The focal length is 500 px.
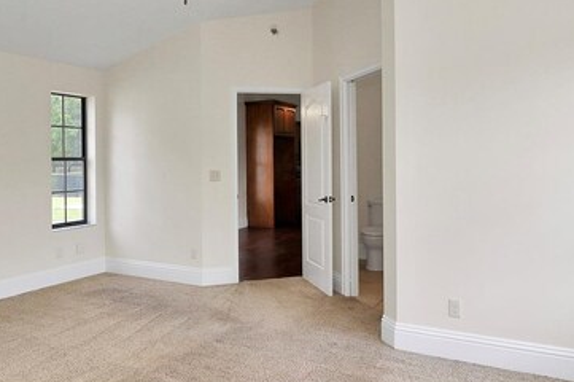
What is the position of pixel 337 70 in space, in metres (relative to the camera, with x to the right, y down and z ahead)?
(0.48, -1.17, 4.78)

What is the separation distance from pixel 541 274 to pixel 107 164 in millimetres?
4494

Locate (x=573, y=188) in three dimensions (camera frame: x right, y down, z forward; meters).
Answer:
(1.69, -0.03, 3.11)

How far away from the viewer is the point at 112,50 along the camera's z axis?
5129 mm

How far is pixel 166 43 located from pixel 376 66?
2375mm

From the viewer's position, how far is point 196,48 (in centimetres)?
508

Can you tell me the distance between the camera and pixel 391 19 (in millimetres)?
3390

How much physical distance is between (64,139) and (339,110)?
10.1 feet

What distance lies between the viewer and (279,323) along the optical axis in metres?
4.08

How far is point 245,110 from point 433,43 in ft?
19.2

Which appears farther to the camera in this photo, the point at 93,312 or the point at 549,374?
the point at 93,312

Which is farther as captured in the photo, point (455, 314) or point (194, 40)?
point (194, 40)

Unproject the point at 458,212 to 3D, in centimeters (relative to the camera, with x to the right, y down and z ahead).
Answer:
(110, 13, 335)

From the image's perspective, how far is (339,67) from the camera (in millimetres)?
4756

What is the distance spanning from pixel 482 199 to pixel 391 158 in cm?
62

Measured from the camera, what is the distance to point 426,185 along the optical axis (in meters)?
3.40

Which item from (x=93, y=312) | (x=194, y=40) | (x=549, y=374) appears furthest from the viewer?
(x=194, y=40)

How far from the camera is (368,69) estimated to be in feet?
14.1

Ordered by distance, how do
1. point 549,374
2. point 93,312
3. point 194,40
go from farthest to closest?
1. point 194,40
2. point 93,312
3. point 549,374

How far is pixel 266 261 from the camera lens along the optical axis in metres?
6.36

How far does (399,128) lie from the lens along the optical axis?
3.41 m

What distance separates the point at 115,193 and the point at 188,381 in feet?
10.4

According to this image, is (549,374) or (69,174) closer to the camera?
(549,374)
